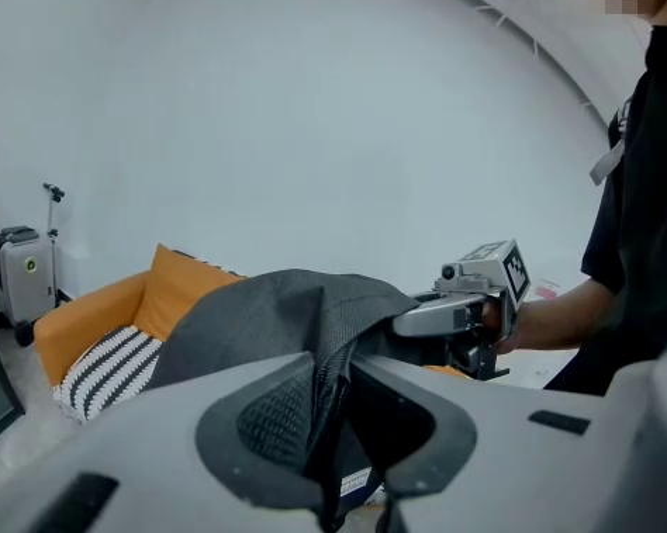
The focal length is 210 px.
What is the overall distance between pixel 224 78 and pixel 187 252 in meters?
0.86

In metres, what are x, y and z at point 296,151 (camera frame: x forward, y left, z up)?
(0.833, 0.161, 0.498)

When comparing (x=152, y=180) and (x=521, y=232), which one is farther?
(x=521, y=232)

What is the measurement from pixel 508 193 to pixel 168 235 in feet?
5.88

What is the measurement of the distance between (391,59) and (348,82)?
0.900ft

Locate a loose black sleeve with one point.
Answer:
[605, 243]

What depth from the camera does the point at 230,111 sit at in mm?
761

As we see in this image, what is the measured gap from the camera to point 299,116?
31.32 inches

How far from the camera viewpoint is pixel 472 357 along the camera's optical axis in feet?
0.71

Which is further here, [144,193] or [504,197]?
[504,197]

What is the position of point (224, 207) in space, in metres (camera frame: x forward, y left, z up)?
(0.861, 0.487, 0.260)

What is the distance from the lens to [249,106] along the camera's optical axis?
764 millimetres

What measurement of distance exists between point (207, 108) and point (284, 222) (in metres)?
0.67

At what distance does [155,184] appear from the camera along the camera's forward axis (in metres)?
0.79

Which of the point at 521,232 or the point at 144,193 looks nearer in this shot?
the point at 144,193

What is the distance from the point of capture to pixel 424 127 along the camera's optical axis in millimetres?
842

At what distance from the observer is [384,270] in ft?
3.22

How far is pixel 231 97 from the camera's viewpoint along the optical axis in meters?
0.74
